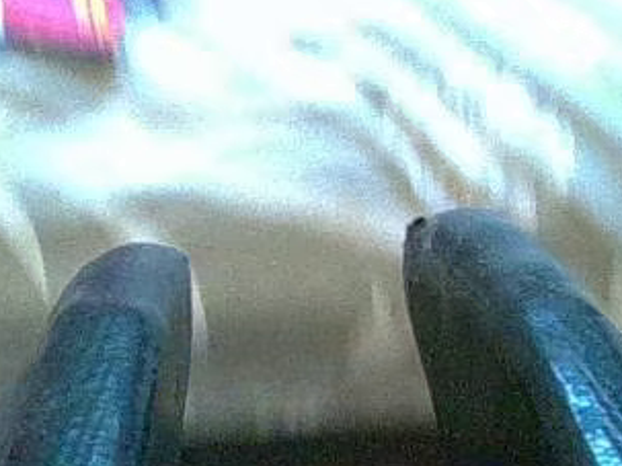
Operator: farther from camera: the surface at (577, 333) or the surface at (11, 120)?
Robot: the surface at (11, 120)
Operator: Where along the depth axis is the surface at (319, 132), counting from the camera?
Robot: approximately 34.8 centimetres
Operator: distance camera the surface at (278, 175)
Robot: approximately 34.8 centimetres
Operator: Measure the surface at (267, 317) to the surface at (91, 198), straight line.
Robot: approximately 9.9 centimetres
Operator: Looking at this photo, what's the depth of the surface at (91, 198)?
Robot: approximately 34.4 centimetres
